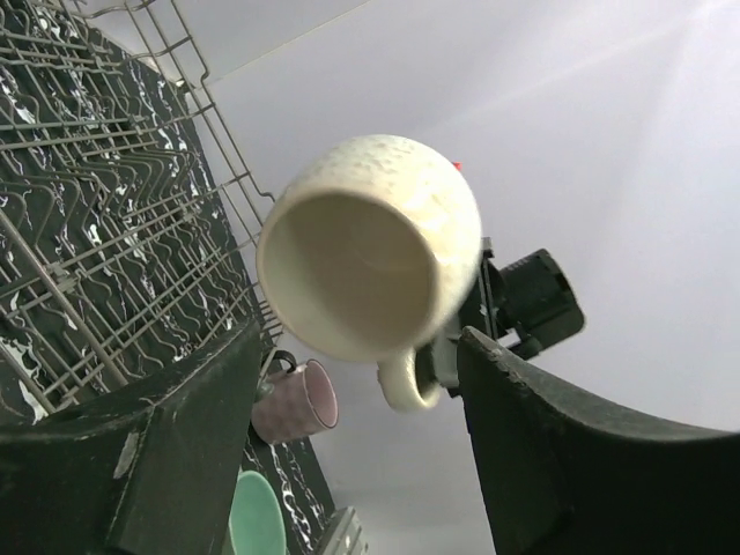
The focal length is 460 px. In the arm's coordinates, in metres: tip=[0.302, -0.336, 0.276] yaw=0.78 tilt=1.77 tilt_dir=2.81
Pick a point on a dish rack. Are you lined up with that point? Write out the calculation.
Dish rack: pixel (127, 248)
Where the gripper would land if it went straight down: left of the image
Offset right in the image ≈ -0.042 m, after correcting for the viewing angle (in raw pixels, the point is right of the landing spot)
Offset up in the image ≈ 0.305 m
Image right, in the arm's axes = (cos(yaw), sin(yaw)) = (cos(0.78), sin(0.78)) = (0.711, 0.703)
Image up, in the arm's axes = (-sin(yaw), cos(yaw)) = (-0.703, 0.711)
Move = offset right × image right + offset up × image up = -0.042 × (0.711, 0.703) + 0.305 × (-0.703, 0.711) = (-0.244, 0.187) m
Target = tip + move = (0.302, -0.336) + (-0.244, 0.187) = (0.058, -0.149) m
Length of the move = √((-0.244)² + 0.187²) = 0.307 m
Lined up (within 0.02 m)? 0.307 ≥ 0.02, so no
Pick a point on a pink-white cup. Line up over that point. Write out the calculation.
Pink-white cup: pixel (298, 409)
Where the gripper would land if it went straight down: left of the image
Offset right in the image ≈ 0.208 m
Offset up in the image ≈ 0.307 m
Image right, in the arm's axes = (cos(yaw), sin(yaw)) = (cos(0.78), sin(0.78)) = (0.711, 0.703)
Image up, in the arm's axes = (-sin(yaw), cos(yaw)) = (-0.703, 0.711)
Move = offset right × image right + offset up × image up = 0.208 × (0.711, 0.703) + 0.307 × (-0.703, 0.711) = (-0.068, 0.365) m
Target = tip + move = (0.302, -0.336) + (-0.068, 0.365) = (0.234, 0.029) m
Length of the move = √((-0.068)² + 0.365²) = 0.371 m
Lined up before the move (within 0.02 m)? 0.371 ≥ 0.02, so no
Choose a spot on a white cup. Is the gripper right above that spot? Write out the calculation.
White cup: pixel (368, 251)
Where the gripper would land if it went straight down: left of the image
Offset right in the image ≈ -0.007 m, after correcting for the viewing angle (in raw pixels, the point is right of the landing spot)
Offset up in the image ≈ 0.062 m
Image right, in the arm's axes = (cos(yaw), sin(yaw)) = (cos(0.78), sin(0.78)) = (0.711, 0.703)
Image up, in the arm's axes = (-sin(yaw), cos(yaw)) = (-0.703, 0.711)
Move = offset right × image right + offset up × image up = -0.007 × (0.711, 0.703) + 0.062 × (-0.703, 0.711) = (-0.049, 0.039) m
Target = tip + move = (0.302, -0.336) + (-0.049, 0.039) = (0.253, -0.297) m
Length of the move = √((-0.049)² + 0.039²) = 0.063 m
Lined up (within 0.02 m)? 0.063 ≥ 0.02, so no
